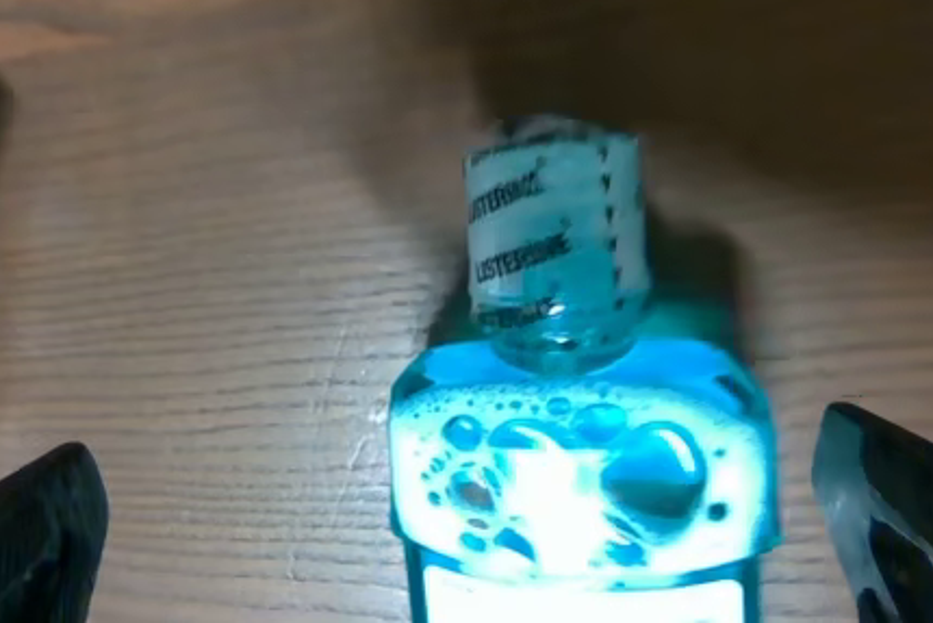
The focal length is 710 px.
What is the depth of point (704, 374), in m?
0.118
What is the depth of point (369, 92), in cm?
15.4
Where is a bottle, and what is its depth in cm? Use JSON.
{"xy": [584, 435], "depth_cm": 11.4}
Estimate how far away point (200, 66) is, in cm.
16.2
